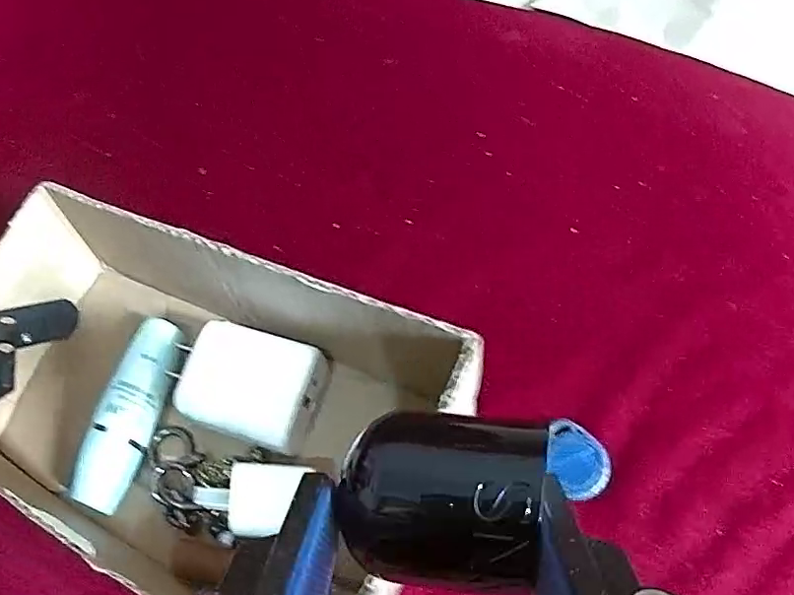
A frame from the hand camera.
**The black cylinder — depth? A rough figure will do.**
108 millimeters

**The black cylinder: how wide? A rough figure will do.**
38 millimeters

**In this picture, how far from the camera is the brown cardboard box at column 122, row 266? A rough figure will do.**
262 millimeters

